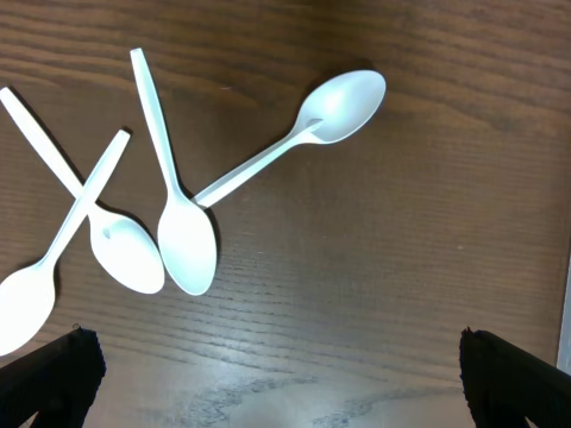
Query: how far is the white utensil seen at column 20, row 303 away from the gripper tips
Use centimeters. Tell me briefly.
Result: Approximately 23.4 centimetres.
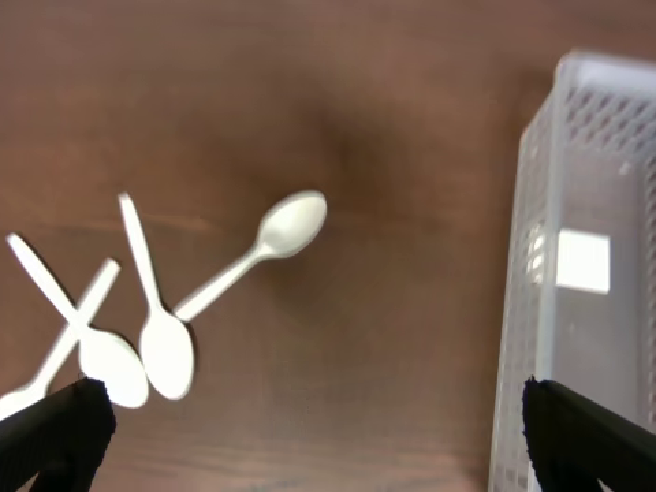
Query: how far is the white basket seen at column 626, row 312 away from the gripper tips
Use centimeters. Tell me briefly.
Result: Approximately 34.4 centimetres.
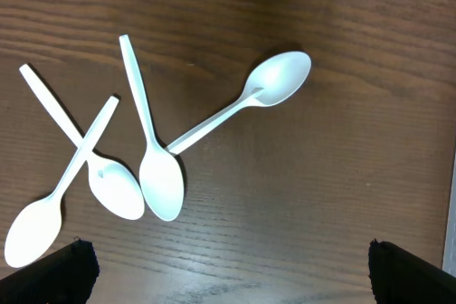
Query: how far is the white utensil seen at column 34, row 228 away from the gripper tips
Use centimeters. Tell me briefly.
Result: Approximately 23.6 centimetres.
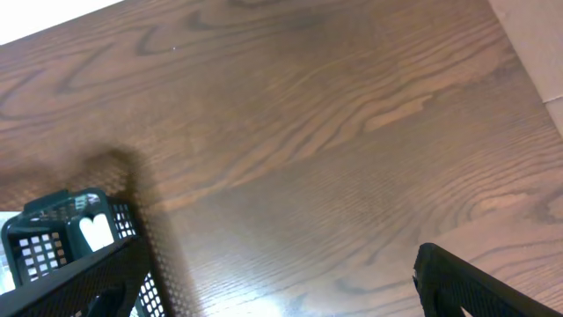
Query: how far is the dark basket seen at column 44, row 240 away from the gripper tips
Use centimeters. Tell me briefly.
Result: Approximately 42.7 centimetres.
